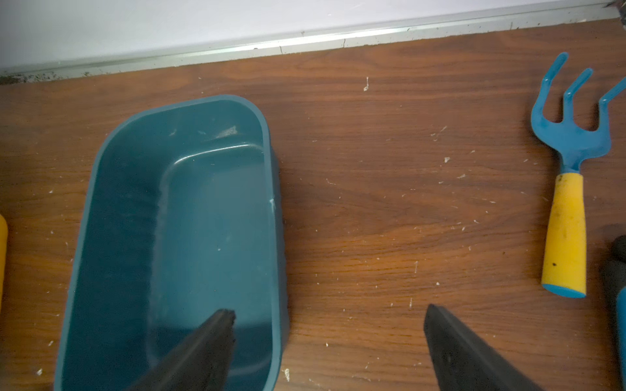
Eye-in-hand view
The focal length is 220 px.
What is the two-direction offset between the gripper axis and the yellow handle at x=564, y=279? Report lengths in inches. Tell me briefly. It's 7.5 in to the right and 1.8 in down.
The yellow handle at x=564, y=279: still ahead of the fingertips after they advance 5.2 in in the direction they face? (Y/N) N
